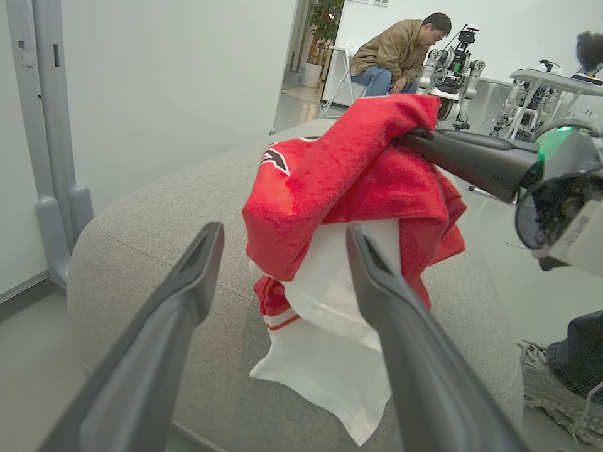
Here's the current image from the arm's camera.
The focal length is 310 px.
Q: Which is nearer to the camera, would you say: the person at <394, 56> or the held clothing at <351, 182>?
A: held clothing
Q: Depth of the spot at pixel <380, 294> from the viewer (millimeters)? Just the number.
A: 82
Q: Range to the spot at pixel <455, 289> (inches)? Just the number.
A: 13.9
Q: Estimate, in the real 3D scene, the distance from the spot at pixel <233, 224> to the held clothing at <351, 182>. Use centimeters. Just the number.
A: 23.9
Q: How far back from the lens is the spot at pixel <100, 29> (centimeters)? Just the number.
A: 50.7
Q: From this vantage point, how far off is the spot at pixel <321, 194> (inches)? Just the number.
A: 5.7
